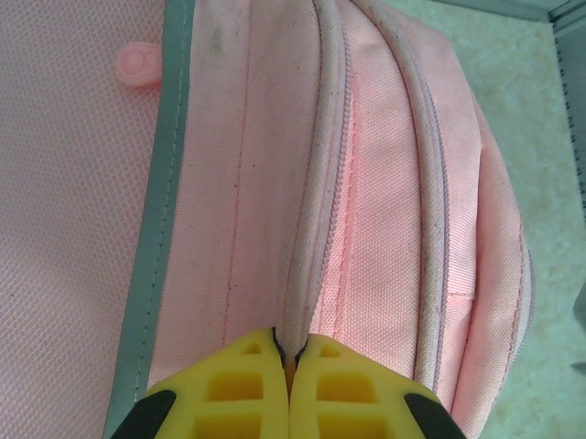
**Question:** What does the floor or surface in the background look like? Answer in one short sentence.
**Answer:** It is a pale green, mottled surface.

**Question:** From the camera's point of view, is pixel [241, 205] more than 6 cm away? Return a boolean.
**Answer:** true

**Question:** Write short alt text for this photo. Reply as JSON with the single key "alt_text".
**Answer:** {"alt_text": "Yellow gripper fingers at the zipped edge of a pink fabric bag with grey-green trim"}

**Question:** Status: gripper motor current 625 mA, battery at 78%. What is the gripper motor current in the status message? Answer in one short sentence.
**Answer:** The gripper motor current is 625 mA.

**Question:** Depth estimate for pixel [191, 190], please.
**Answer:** 11.9 cm

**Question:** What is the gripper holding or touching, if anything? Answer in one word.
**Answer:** Bag

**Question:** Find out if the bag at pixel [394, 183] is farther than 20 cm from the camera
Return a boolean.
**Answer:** false

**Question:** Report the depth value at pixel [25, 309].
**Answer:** 12.0 cm

